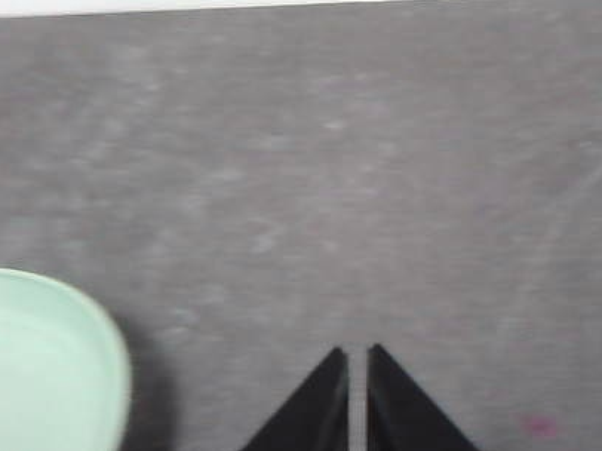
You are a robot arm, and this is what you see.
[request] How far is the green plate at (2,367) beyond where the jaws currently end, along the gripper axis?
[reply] 14 cm in the pointing direction.
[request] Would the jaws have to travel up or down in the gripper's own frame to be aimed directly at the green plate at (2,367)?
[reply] It's down in the gripper's frame.
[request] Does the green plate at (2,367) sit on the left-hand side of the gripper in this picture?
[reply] Yes.
